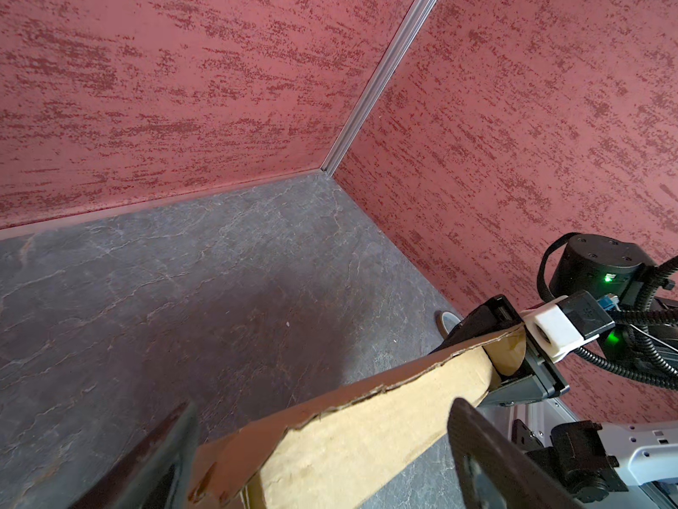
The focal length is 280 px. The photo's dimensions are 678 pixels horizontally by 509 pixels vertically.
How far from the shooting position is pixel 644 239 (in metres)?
0.613

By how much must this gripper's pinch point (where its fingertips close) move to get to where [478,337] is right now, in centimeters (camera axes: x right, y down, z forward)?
(15.1, 3.0, 21.4)

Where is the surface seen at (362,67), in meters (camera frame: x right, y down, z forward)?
(0.053, -0.415, 0.681)

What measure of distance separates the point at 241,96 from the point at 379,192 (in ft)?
1.629

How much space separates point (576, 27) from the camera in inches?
22.46

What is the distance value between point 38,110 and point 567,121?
2.826 ft

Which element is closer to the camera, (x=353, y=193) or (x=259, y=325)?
(x=259, y=325)

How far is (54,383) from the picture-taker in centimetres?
27.2

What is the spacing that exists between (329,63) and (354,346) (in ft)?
1.722

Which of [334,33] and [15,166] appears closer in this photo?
[15,166]

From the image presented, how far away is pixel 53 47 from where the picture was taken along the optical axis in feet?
0.845

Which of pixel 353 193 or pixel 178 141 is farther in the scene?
pixel 353 193

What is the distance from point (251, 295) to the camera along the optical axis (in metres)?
0.463

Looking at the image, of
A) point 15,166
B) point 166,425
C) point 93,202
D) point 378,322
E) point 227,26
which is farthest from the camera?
point 378,322

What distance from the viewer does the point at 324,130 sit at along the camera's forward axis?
2.508 feet

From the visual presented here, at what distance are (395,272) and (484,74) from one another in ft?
1.523

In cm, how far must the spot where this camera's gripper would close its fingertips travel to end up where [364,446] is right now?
9.7

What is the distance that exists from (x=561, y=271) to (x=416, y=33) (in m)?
0.634

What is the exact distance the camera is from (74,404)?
27.1 cm

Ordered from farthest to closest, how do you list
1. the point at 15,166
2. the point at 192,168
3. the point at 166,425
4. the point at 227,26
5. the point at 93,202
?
the point at 192,168 → the point at 93,202 → the point at 227,26 → the point at 15,166 → the point at 166,425

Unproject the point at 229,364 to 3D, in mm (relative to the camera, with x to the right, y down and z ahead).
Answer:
(-149, 139, 377)

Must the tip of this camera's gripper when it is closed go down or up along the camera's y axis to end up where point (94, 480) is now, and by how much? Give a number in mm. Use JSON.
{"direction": "down", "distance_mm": 144}

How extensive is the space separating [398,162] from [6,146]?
75.5 centimetres

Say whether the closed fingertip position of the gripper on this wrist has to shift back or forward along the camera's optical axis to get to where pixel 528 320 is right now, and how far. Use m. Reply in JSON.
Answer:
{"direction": "forward", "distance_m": 0.171}

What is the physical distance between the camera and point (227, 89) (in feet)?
1.435

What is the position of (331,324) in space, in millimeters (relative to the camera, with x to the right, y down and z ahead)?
(-16, 118, 520)

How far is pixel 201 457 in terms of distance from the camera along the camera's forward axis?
13.6cm
